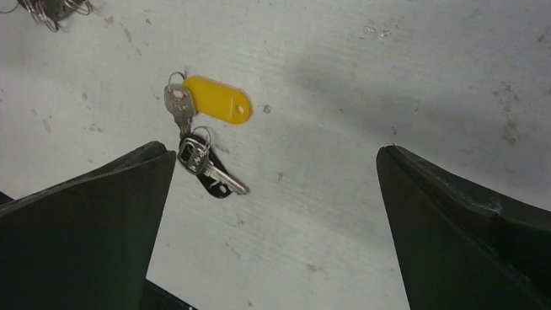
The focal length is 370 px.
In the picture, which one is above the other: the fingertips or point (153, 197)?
The fingertips.

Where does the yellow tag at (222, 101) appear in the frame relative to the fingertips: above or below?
Above.

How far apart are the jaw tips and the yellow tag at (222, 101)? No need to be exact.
3 in.

